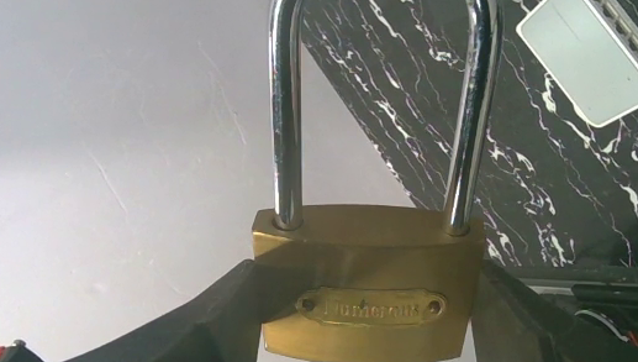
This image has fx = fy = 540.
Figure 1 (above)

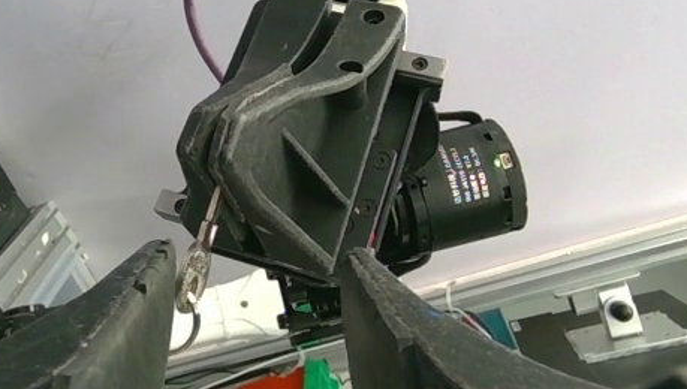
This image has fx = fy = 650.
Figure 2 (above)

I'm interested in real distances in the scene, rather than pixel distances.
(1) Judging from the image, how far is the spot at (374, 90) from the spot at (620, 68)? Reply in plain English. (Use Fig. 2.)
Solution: The segment joining the spot at (374, 90) and the spot at (620, 68) has a length of 575 mm.
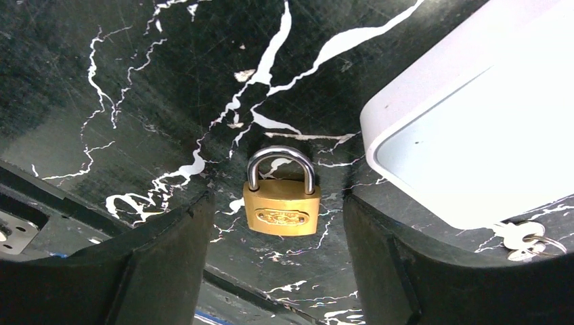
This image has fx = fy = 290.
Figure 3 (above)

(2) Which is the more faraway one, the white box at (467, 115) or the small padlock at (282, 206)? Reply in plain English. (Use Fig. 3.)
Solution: Seen from the camera, of the white box at (467, 115) and the small padlock at (282, 206) the further one is the small padlock.
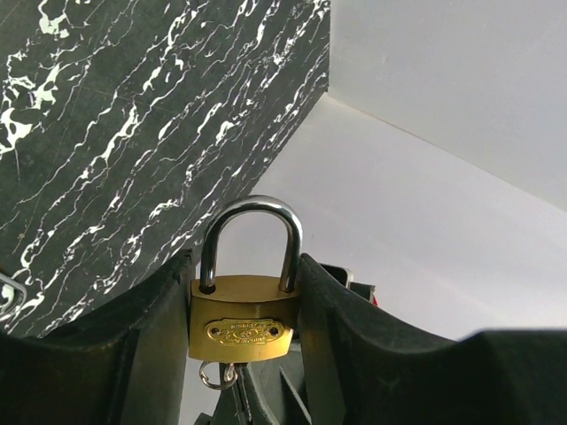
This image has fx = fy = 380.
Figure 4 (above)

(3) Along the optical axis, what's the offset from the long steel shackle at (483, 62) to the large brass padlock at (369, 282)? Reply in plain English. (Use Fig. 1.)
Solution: The additional distance from the camera to the large brass padlock at (369, 282), beyond the long steel shackle at (483, 62), is 22 mm.
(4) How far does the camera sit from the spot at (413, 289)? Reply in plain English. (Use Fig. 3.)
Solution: From where the picture was taken, the spot at (413, 289) is about 69 mm away.
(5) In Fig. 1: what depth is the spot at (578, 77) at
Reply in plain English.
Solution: The camera sees the spot at (578, 77) at a depth of 389 mm.
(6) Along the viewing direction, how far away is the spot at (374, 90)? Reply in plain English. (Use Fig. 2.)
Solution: Seen from the camera, the spot at (374, 90) lies at a depth of 230 mm.
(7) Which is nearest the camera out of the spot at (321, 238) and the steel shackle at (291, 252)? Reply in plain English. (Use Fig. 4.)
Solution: Depth-wise, of the spot at (321, 238) and the steel shackle at (291, 252), the nearer is the steel shackle at (291, 252).
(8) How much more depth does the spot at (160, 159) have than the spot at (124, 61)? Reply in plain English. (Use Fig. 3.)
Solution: The extra depth of the spot at (160, 159) over the spot at (124, 61) is 35 mm.
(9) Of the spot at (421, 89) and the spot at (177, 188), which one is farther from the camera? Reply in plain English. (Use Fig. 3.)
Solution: Comparing how far the spot at (177, 188) and the spot at (421, 89) are from the camera, the farther is the spot at (177, 188).
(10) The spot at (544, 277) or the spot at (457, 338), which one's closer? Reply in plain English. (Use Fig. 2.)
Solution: Between the spot at (457, 338) and the spot at (544, 277), the one that comes first in depth is the spot at (457, 338).
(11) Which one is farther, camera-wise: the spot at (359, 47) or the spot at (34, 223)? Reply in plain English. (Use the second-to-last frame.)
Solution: Of the spot at (359, 47) and the spot at (34, 223), the camera is farther from the spot at (34, 223).
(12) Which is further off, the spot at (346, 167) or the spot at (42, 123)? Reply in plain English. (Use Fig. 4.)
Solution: Of the spot at (346, 167) and the spot at (42, 123), the one with the larger depth is the spot at (346, 167).
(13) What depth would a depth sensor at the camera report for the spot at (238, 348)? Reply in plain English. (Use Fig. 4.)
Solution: Along the camera's viewing axis, the spot at (238, 348) is 131 mm out.
